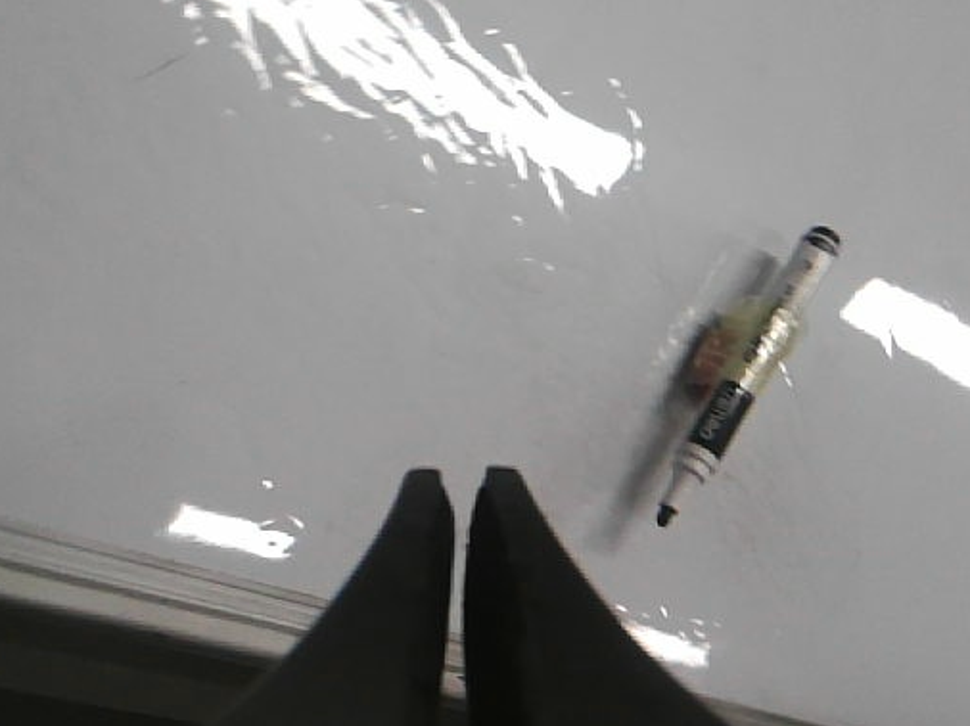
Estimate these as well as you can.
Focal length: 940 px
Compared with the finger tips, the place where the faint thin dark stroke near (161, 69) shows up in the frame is higher.
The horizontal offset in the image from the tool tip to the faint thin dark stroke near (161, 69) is 8.2 centimetres left.
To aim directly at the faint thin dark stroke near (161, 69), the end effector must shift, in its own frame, up.
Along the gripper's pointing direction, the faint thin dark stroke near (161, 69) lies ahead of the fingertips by 17.0 centimetres.
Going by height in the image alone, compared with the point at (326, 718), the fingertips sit higher.
